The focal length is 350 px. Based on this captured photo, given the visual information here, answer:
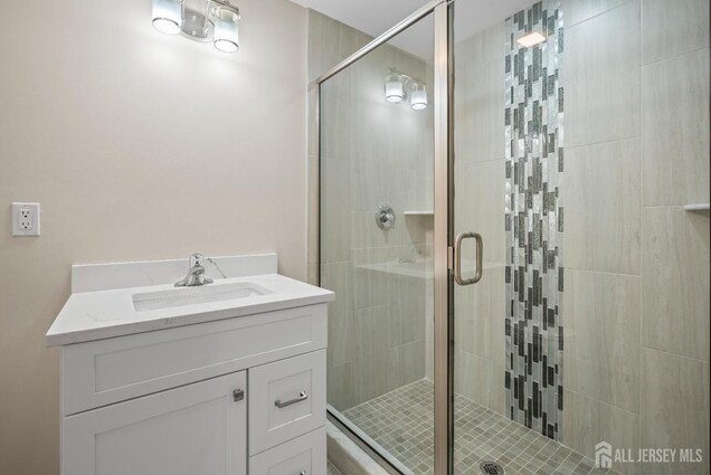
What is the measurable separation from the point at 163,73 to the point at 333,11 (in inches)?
36.9

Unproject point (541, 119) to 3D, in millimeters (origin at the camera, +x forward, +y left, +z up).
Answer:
(1235, -651, 415)

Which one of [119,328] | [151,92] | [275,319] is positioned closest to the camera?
[119,328]

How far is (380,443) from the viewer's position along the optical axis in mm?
1524

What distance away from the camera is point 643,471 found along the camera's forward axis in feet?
3.66

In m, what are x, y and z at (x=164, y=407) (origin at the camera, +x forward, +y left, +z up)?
(0.95, 0.51, -0.46)

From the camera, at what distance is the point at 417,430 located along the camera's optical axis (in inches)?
55.2

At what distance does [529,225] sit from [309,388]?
953mm

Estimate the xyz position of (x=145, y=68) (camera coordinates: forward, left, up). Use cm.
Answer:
(141, 84, 67)

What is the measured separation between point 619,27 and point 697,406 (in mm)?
1116

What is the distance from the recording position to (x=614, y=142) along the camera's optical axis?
1.14 m

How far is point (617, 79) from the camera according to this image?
44.4 inches

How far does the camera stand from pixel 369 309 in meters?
1.69

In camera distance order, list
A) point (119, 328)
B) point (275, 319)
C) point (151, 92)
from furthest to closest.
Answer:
point (151, 92) → point (275, 319) → point (119, 328)

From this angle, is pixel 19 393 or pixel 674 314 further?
pixel 19 393

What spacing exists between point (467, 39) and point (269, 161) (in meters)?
1.02

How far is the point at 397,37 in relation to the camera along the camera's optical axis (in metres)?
1.45

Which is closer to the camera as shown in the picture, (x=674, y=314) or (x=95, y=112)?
(x=674, y=314)

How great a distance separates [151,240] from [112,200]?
0.20 meters

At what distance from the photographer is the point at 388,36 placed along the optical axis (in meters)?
1.48

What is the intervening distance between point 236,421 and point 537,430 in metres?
1.10

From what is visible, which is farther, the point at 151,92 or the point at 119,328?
the point at 151,92

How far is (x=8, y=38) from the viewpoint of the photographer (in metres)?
1.19
